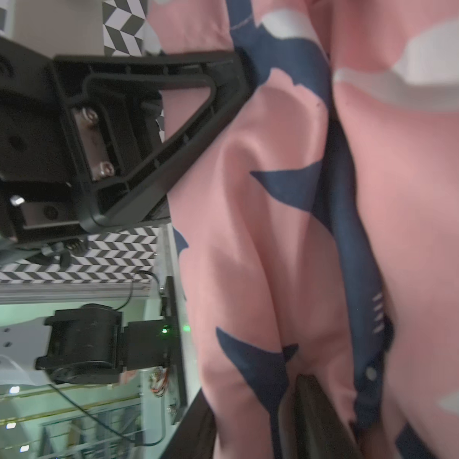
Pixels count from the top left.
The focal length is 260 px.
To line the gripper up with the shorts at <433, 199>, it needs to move 3.7 centimeters right.
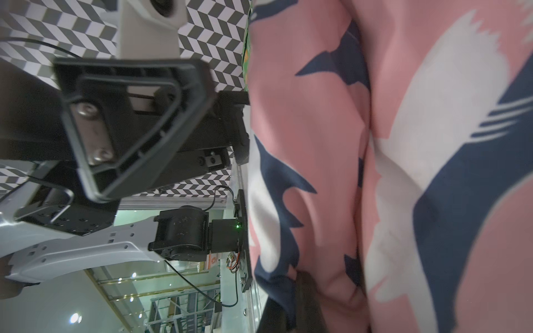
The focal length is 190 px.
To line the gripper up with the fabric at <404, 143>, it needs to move 4.8 centimeters right.
